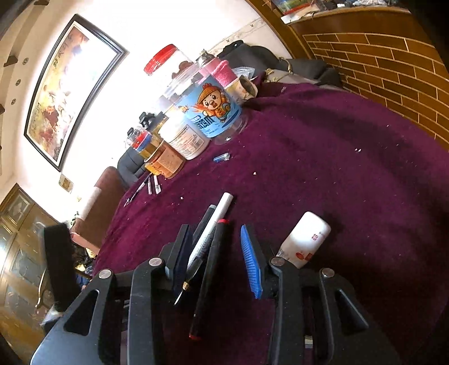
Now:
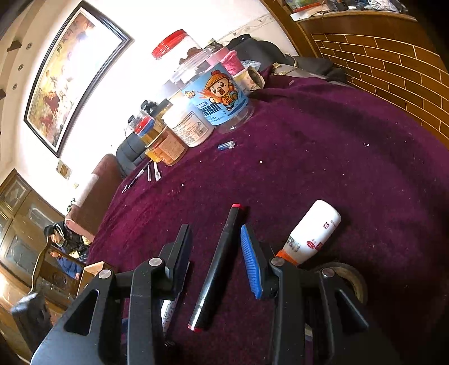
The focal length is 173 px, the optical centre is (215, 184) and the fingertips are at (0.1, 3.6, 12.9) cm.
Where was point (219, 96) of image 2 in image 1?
[211, 109]
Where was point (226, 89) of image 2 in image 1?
[218, 101]
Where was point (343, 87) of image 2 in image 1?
[333, 91]
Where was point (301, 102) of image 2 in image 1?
[292, 110]
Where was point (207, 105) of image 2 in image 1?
[201, 119]
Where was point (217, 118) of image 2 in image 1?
[212, 131]
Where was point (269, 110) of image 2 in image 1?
[262, 119]
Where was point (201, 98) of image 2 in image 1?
[195, 112]
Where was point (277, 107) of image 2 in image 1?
[270, 116]
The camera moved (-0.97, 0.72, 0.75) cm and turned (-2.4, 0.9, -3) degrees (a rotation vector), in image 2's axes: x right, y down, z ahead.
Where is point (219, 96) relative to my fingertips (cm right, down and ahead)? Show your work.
In image 1: (211, 109)
Lens distortion: small
Corrected for the turn = (211, 109) rotated by (2.4, -0.9, 3) degrees = (212, 100)
Disparity in x = 212 - 219 = -7 px, too small to triangulate
Estimated depth ~ 28.1 cm
Right of the camera ~ 0.6 cm
Down from the camera ~ -15.7 cm
Offset = (right, down, depth) - fingertips = (0.6, -15.7, 28.1) - (0.1, 3.6, 12.9) = (0.5, -19.3, 15.2) cm
Between the fingers? no
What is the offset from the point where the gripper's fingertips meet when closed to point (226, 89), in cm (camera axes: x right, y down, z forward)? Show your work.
In image 1: (218, 101)
Lens distortion: too large to triangulate
Estimated depth ~ 27.8 cm
Right of the camera ~ 1.9 cm
Down from the camera ~ -17.1 cm
Offset = (right, down, depth) - fingertips = (1.9, -17.1, 27.8) - (0.1, 3.6, 12.9) = (1.8, -20.7, 14.9) cm
Between the fingers? no
